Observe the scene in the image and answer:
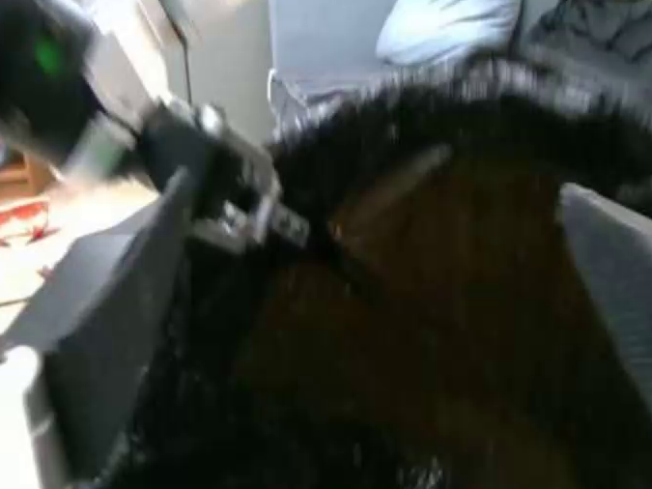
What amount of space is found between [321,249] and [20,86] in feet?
0.483

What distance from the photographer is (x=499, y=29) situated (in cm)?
120.7

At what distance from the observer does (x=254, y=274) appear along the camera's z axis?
0.258 m

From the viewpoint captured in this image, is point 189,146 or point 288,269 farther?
point 288,269

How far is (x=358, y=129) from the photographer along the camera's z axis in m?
0.219

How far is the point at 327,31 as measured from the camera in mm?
1596

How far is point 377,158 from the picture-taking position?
8.96 inches

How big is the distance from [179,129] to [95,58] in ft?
0.121

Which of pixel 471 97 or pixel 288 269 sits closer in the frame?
pixel 471 97

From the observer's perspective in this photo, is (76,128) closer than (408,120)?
Yes

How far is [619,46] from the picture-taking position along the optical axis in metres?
0.920

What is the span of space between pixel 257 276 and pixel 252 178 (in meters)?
0.049

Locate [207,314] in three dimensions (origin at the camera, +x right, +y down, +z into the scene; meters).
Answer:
(-0.061, 0.027, 0.251)

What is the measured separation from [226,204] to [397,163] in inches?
3.28

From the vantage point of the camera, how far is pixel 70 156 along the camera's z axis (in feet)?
0.627

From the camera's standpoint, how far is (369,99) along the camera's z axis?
215 millimetres

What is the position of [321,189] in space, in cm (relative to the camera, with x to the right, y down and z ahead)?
(-0.2, -2.1, 23.9)

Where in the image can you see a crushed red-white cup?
[16, 218]
